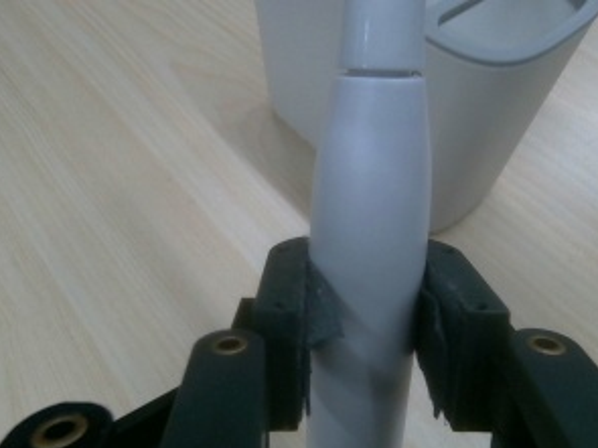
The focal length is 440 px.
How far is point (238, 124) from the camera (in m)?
0.276
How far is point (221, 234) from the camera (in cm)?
23.8
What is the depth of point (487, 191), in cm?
24.4
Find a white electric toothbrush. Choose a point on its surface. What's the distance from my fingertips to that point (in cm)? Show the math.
Where the fingertips would meet: at (354, 268), depth ~ 11.2 cm
White electric toothbrush: at (371, 173), depth ~ 8.0 cm
Forward = object depth - fingertip depth = 8.0 - 11.2 = -3.2 cm
Right of the fingertips ~ 0.1 cm
Down from the fingertips ~ -1.9 cm
Straight-line distance = sqrt(forward**2 + right**2 + down**2) = sqrt((-3.2)**2 + 0.1**2 + (-1.9)**2) = 3.7 cm
